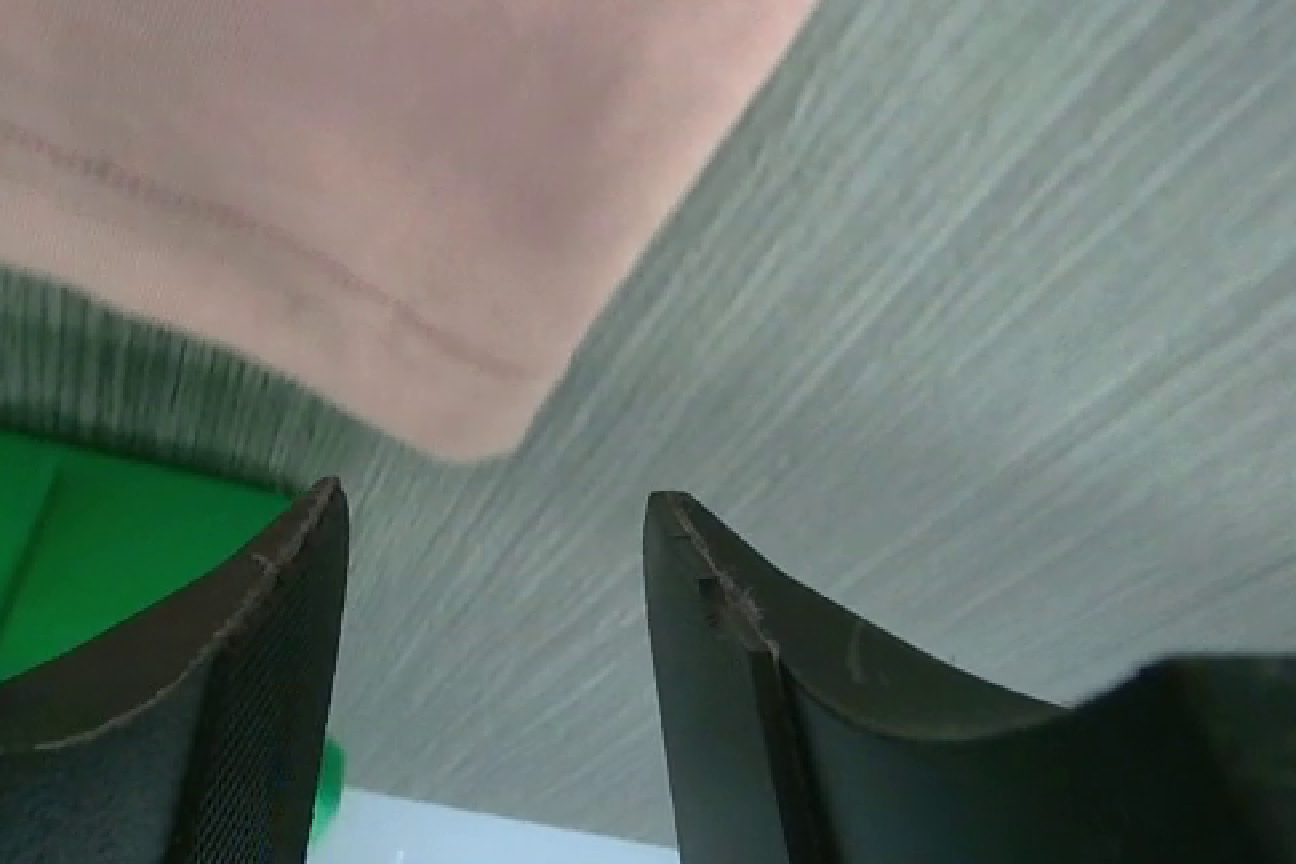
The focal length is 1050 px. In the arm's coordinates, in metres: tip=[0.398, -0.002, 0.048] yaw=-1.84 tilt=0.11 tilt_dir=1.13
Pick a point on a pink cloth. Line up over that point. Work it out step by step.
Pink cloth: at (326, 44)
Going straight down, the gripper lands at: (519, 378)
Gap right in the image ≈ -0.026 m
Gap up in the image ≈ 0.052 m
Image right, in the arm's axes = (cos(yaw), sin(yaw)) = (cos(-1.84), sin(-1.84)) = (-0.266, -0.964)
Image up, in the arm's axes = (-sin(yaw), cos(yaw)) = (0.964, -0.266)
Move = gap right × image right + gap up × image up = -0.026 × (-0.266, -0.964) + 0.052 × (0.964, -0.266) = (0.057, 0.011) m
Target = tip + move = (0.398, -0.002) + (0.057, 0.011) = (0.455, 0.009) m
Distance to move = √(0.057² + 0.011²) = 0.058 m
Lined up before the move (within 0.02 m)? 0.058 ≥ 0.02, so no
